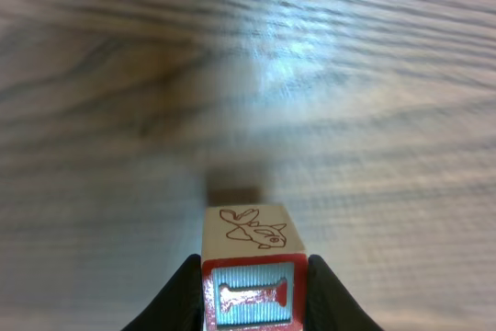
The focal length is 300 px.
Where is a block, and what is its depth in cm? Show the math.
Pixel: (253, 256)
Endpoints: (202, 268), (306, 268)
Apparent size = 306 - 202 = 104 px
Actual size ~ 2.9 cm
Depth = focal length * actual size / apparent size = 300 * 2.9 / 104 = 8.4 cm
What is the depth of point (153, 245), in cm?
13.8
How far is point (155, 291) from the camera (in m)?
0.147
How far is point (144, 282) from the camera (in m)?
0.144
